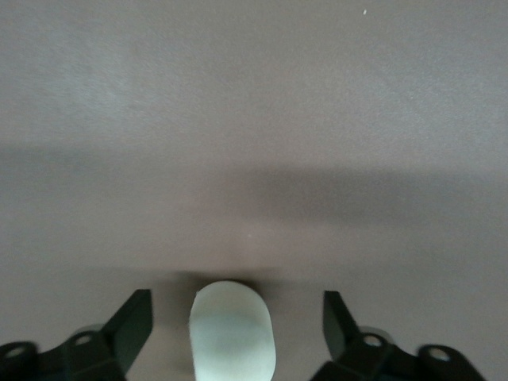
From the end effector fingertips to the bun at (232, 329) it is 0.010 m.
